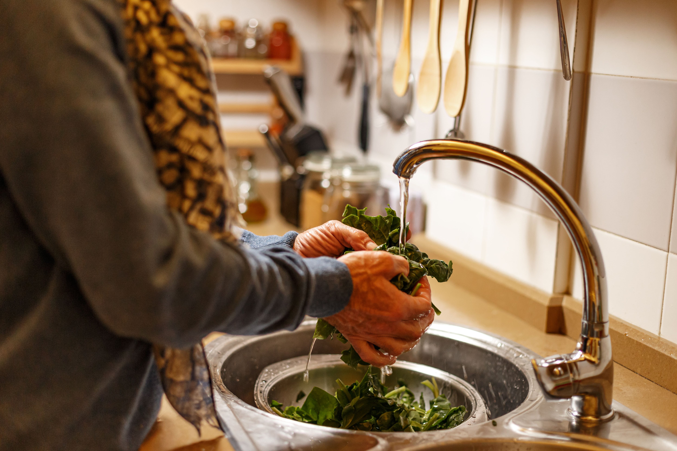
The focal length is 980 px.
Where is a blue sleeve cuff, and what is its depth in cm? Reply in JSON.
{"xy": [328, 286], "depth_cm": 113.6}
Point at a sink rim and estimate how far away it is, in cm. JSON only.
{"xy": [438, 329], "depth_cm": 150.3}
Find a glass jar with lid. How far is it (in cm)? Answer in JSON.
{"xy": [318, 186], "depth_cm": 202.4}
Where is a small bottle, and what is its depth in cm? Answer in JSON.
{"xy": [248, 188], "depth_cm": 217.1}
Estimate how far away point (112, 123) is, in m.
1.005
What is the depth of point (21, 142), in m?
1.013
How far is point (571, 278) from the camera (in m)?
1.499
